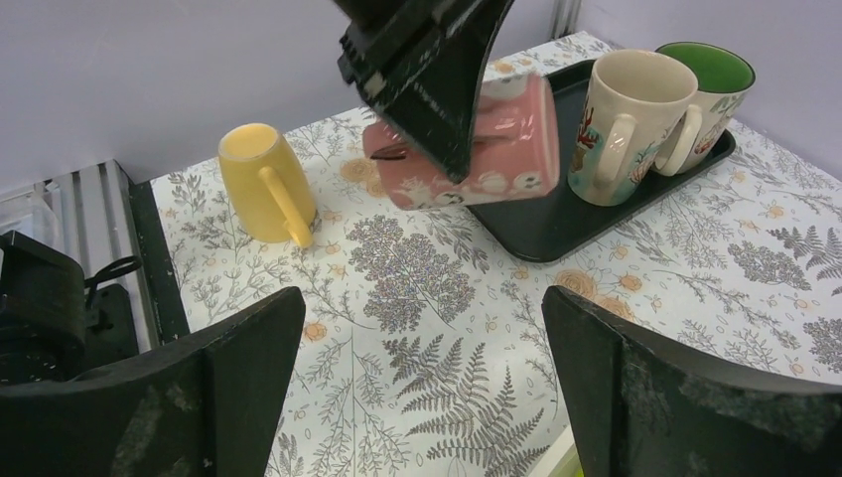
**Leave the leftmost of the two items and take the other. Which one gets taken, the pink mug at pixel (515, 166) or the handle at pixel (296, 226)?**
The pink mug

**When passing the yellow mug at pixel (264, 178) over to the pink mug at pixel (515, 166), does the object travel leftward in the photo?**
No

